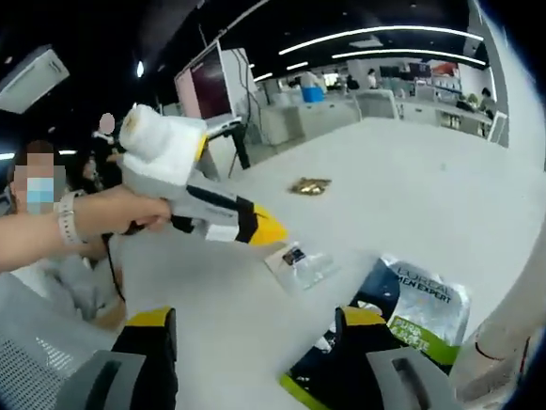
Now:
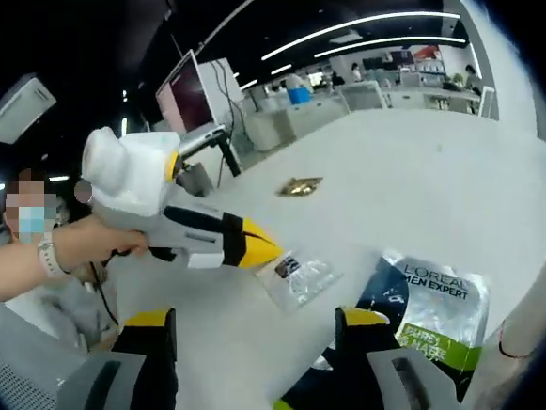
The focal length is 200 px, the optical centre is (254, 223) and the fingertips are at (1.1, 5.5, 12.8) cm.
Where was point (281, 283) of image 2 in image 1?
[288, 270]
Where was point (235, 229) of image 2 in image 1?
[247, 210]
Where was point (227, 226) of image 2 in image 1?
[241, 206]
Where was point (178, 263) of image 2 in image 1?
[195, 235]
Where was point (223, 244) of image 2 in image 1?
[238, 219]
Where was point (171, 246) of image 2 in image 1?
[193, 217]
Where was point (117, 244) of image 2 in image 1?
[142, 212]
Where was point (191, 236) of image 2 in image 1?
[211, 210]
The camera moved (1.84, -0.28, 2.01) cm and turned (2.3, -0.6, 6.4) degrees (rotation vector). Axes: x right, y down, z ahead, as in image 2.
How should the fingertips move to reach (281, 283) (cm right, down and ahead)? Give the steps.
In image 1: (288, 270)
Lens distortion: small
With the camera's turn undone = (288, 270) rotated by (-2.3, 0.6, -6.4) degrees = (296, 274)
Disparity in x = 296 - 281 = 15 px
Pixels from centre = 296 - 254 = 42 px
Depth = (focal length * move right - pixels from centre * move ahead) / disparity = (200 * 1.84 - 42 * 2.01) / 15 = (368 - 84.42) / 15 = 283.58 / 15 = 18.9 cm
Right of the camera: about 2.6 cm
Down from the camera: about 5.9 cm
From the fingertips = (right, down, depth) - fingertips = (2.6, 5.9, 18.9) - (1.1, 5.5, 12.8) = (1.5, 0.4, 6.1) cm
Between the fingers? no
